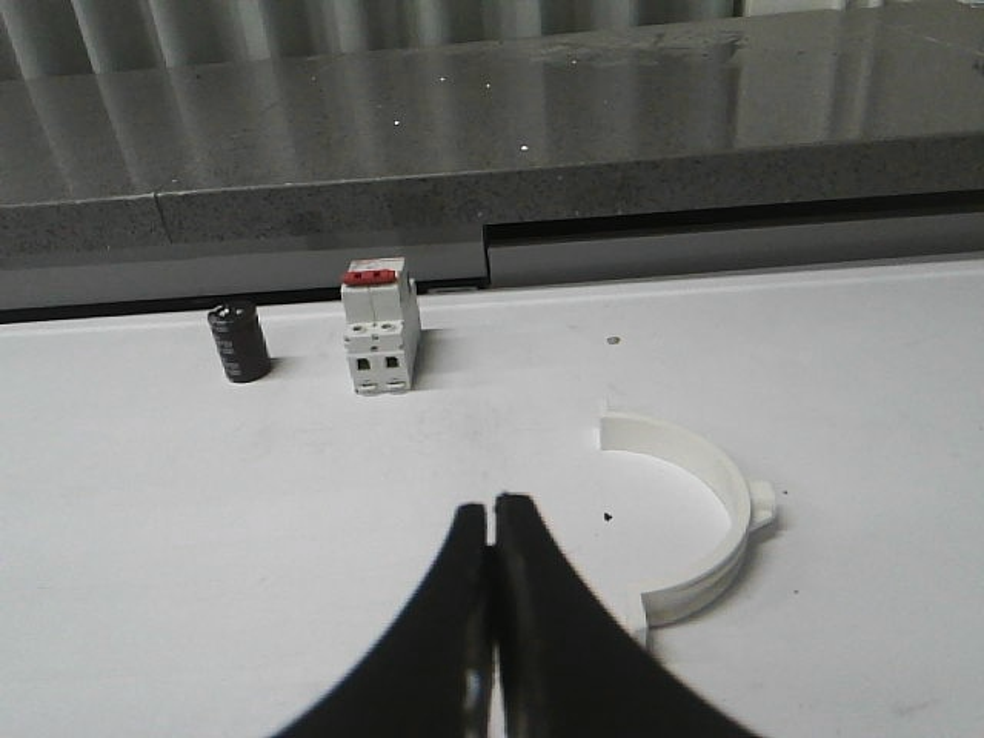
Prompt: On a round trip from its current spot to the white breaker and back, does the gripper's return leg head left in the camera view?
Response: No

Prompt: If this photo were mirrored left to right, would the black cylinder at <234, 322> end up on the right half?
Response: Yes

